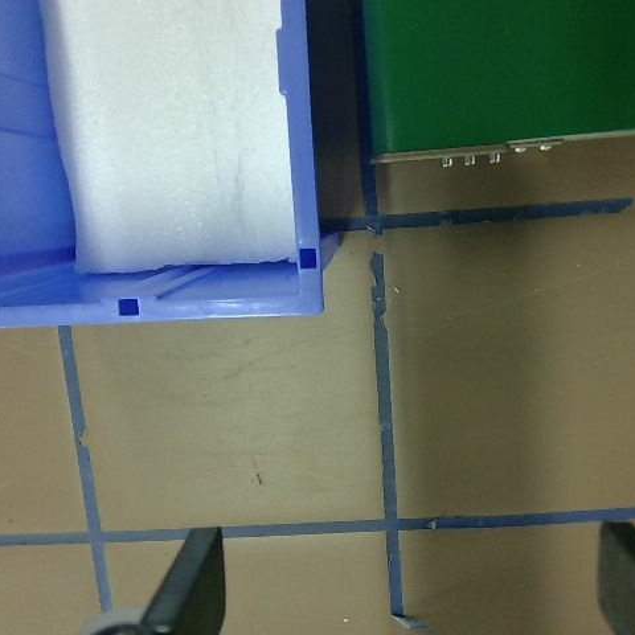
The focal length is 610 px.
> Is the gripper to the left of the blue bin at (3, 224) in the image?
No
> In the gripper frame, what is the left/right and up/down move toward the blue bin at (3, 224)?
To line the gripper up with the blue bin at (3, 224) in its own frame, it should move 220 millimeters to the left and 90 millimeters up.
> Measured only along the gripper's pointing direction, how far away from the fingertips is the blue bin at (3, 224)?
The along-axis distance from the fingertips to the blue bin at (3, 224) works out to 206 millimeters.
